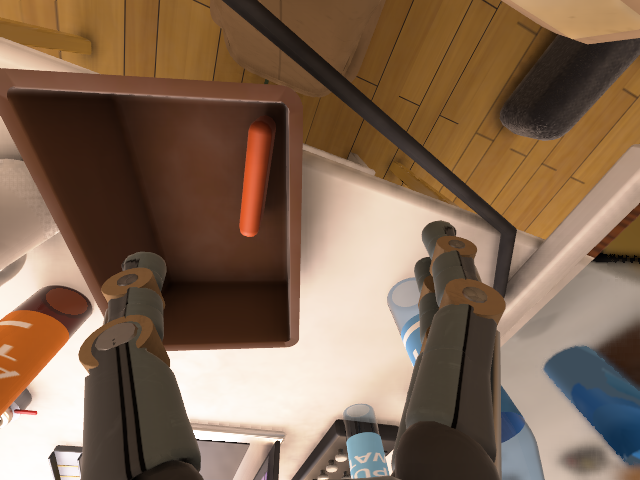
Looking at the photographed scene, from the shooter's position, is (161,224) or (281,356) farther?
(281,356)

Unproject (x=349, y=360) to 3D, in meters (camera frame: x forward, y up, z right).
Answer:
(0.431, -0.199, 0.049)

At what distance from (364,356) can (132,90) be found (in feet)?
1.419

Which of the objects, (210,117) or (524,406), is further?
(524,406)

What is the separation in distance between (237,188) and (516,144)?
3.879ft

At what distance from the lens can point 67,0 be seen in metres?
0.719

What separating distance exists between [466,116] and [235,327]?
1070mm

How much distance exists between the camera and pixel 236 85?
0.486 feet

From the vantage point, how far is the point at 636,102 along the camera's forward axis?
38.33 inches

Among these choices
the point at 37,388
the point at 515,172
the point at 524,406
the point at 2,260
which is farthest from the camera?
the point at 515,172

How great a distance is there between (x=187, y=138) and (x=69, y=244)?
12.4cm

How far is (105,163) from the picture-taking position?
0.694 feet

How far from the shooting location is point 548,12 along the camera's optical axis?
0.111m

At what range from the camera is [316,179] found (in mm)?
272

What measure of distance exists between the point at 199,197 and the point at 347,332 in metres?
0.278

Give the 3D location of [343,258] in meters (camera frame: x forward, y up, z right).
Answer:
(0.325, -0.023, 0.029)

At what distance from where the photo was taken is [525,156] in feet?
3.434

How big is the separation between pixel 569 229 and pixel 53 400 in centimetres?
78.7

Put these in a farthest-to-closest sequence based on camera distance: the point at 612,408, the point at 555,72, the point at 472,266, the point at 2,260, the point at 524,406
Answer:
the point at 555,72
the point at 524,406
the point at 612,408
the point at 2,260
the point at 472,266

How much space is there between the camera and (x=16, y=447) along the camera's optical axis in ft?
1.596

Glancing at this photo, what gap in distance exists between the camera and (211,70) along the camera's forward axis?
0.824 meters

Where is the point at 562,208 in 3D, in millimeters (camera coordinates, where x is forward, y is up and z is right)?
(1185, 143, 1102)

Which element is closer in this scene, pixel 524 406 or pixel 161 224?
pixel 161 224
